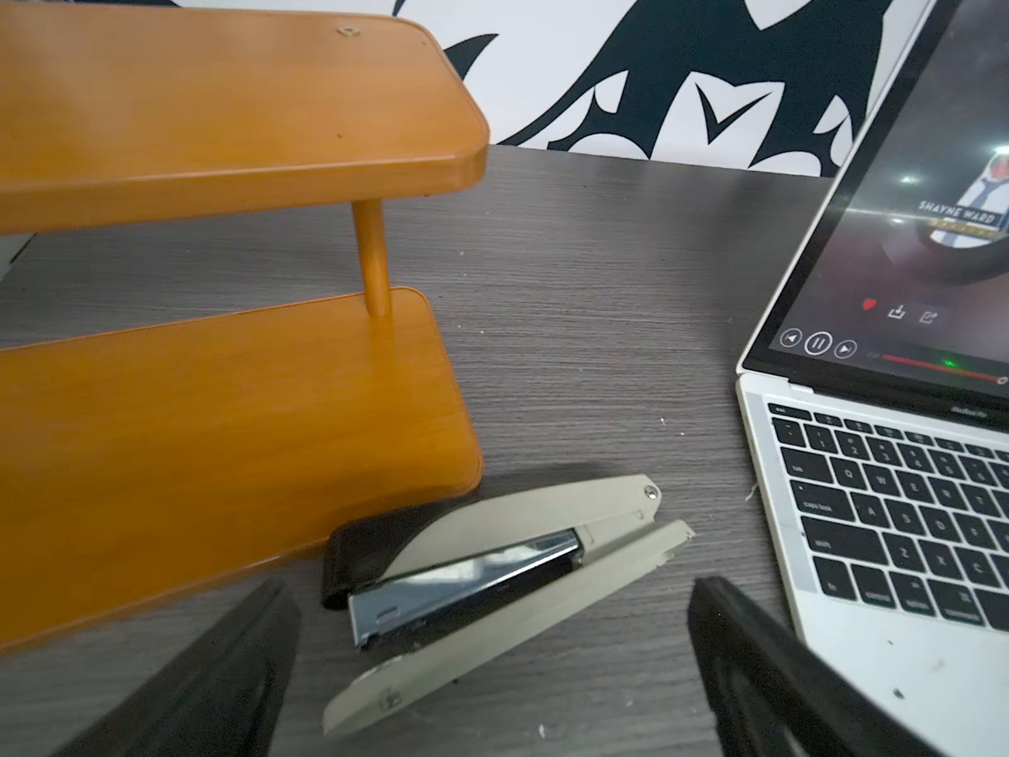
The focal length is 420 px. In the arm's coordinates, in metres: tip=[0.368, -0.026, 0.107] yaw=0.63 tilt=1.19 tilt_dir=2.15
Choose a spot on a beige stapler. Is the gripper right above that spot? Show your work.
Beige stapler: at (497, 577)
Where the gripper would land: (463, 653)
Gap right in the image ≈ 0.013 m
Gap up in the image ≈ 0.024 m
Image right, in the arm's axes = (cos(yaw), sin(yaw)) = (cos(0.63), sin(0.63)) = (0.808, 0.589)
Image up, in the arm's axes = (-sin(yaw), cos(yaw)) = (-0.589, 0.808)
Move = gap right · image right + gap up · image up = 0.013 · (0.808, 0.589) + 0.024 · (-0.589, 0.808) = (-0.004, 0.027) m
Goal = tip + move = (0.368, -0.026) + (-0.004, 0.027) = (0.364, 0.001) m
Distance to move = √((-0.004)² + 0.027²) = 0.027 m
Lined up (within 0.02 m)? 0.027 ≥ 0.02, so no
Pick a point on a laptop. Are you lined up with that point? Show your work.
Laptop: at (917, 525)
Where the gripper would land: (463, 653)
Gap right in the image ≈ 0.242 m
Gap up in the image ≈ 0.061 m
Image right, in the arm's axes = (cos(yaw), sin(yaw)) = (cos(0.63), sin(0.63)) = (0.808, 0.589)
Image up, in the arm's axes = (-sin(yaw), cos(yaw)) = (-0.589, 0.808)
Move = gap right · image right + gap up · image up = 0.242 · (0.808, 0.589) + 0.061 · (-0.589, 0.808) = (0.160, 0.192) m
Goal = tip + move = (0.368, -0.026) + (0.160, 0.192) = (0.528, 0.166) m
Distance to move = √(0.160² + 0.192²) = 0.250 m
Lined up (within 0.02 m)? 0.250 ≥ 0.02, so no
